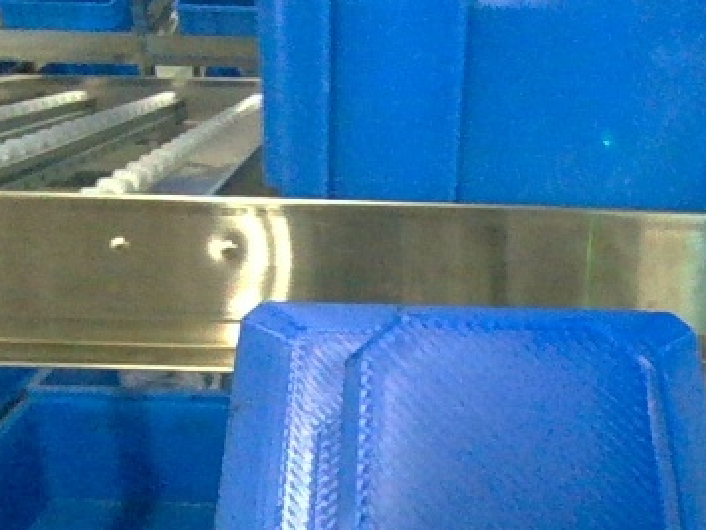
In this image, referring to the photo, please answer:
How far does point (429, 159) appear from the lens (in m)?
0.415

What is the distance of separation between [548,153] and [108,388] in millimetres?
810

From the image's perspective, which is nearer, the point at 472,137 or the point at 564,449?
the point at 564,449

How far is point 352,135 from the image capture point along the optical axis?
1.353ft

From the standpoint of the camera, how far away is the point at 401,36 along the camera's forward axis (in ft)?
1.302

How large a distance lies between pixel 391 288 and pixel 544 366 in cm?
34.1

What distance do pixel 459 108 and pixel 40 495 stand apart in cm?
86.8

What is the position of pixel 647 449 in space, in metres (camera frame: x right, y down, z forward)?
(0.023, 0.015, 0.061)

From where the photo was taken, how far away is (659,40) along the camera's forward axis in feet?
1.289

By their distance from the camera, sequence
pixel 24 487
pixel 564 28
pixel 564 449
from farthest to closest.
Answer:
pixel 24 487
pixel 564 28
pixel 564 449

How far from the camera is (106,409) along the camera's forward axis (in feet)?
3.426

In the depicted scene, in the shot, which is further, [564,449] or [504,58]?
[504,58]

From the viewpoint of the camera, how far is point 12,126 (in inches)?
39.96

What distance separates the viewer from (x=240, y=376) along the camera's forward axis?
0.068m

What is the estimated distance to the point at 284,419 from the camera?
64mm

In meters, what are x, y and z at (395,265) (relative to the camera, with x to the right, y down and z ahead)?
(0.021, 0.001, 0.403)

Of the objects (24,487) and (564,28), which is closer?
(564,28)

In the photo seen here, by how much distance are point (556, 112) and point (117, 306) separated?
0.245 m

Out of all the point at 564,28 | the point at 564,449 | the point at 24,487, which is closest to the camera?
the point at 564,449

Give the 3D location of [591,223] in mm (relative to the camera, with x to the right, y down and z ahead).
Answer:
(115, -20, 389)

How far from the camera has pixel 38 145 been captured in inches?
32.33

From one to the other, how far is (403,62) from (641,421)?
0.355 meters

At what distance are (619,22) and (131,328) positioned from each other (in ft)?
0.947
